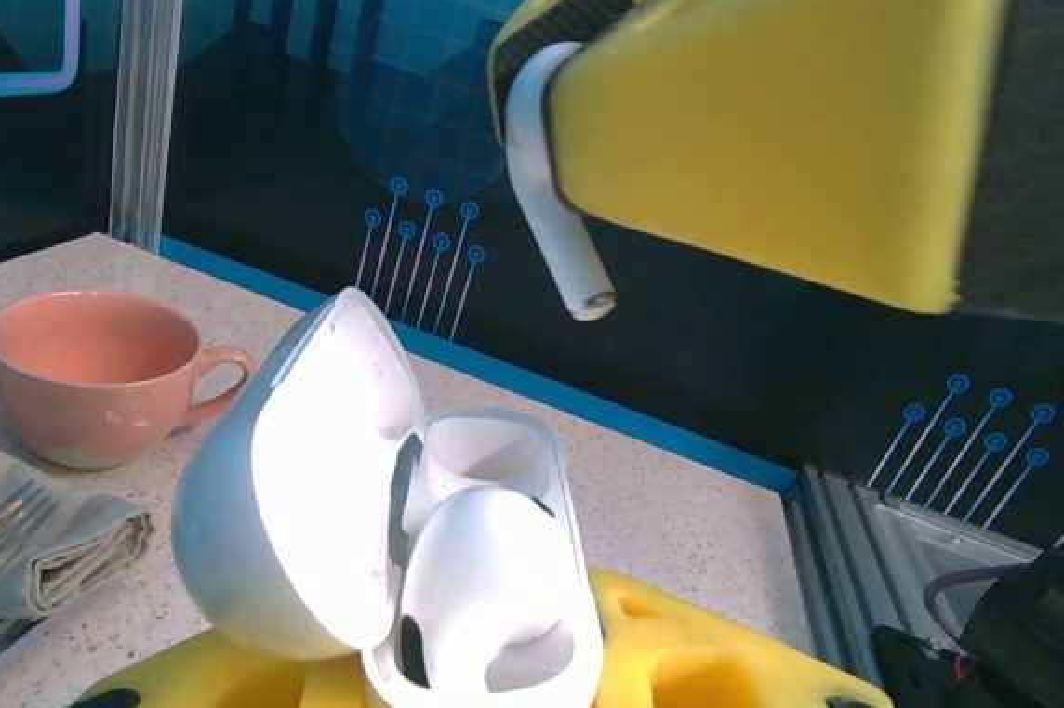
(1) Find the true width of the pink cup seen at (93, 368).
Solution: Approximately 116 mm.
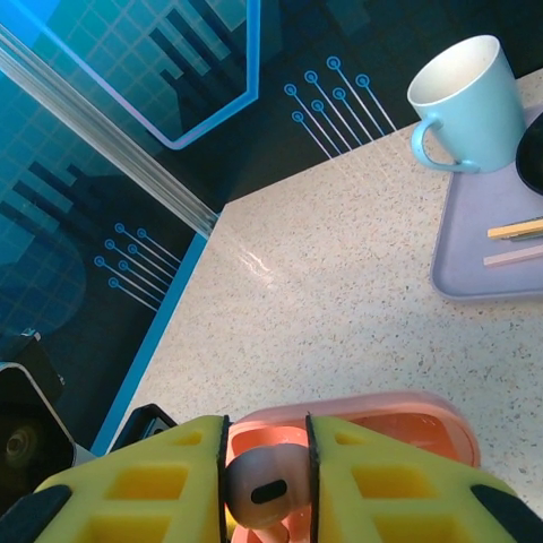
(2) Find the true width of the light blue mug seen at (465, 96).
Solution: Approximately 95 mm.
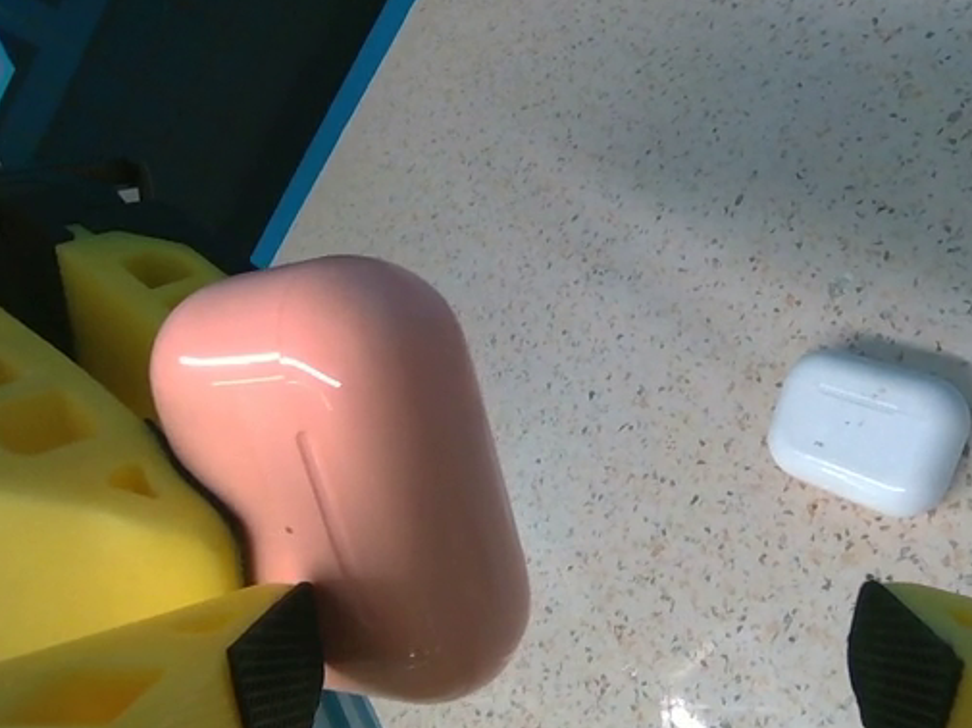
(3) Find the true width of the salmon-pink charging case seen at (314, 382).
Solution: Approximately 32 mm.
